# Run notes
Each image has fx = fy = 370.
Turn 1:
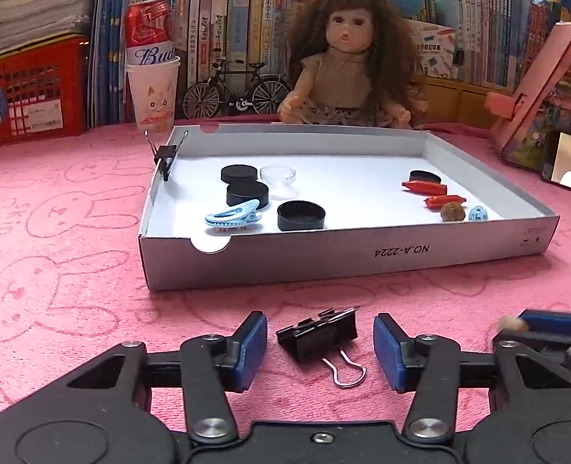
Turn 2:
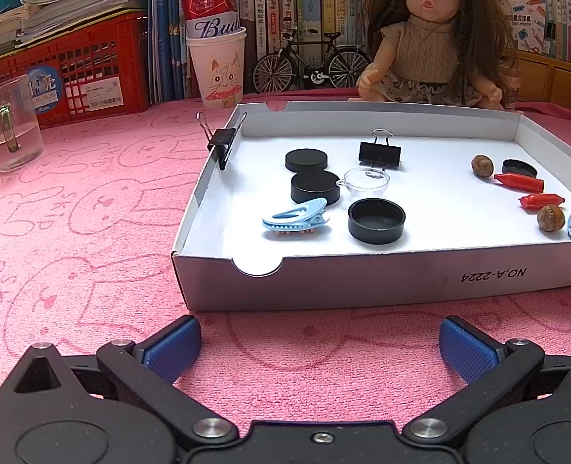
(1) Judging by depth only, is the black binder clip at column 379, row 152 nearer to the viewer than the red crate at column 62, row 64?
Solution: yes
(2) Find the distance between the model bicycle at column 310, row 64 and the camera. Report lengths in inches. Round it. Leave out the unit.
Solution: 19
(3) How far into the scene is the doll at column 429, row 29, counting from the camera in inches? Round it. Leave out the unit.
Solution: 15
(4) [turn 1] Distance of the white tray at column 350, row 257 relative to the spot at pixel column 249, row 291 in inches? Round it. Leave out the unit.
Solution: 2
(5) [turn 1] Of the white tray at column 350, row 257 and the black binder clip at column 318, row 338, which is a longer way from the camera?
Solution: white tray
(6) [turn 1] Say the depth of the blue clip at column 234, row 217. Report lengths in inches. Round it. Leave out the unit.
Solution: 10
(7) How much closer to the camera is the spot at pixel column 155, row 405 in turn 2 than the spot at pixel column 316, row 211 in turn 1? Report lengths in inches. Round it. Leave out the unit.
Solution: 8
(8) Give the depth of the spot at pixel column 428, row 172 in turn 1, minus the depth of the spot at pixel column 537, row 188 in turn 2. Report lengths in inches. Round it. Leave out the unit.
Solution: 5
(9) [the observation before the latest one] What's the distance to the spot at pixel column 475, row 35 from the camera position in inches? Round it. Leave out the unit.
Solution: 21
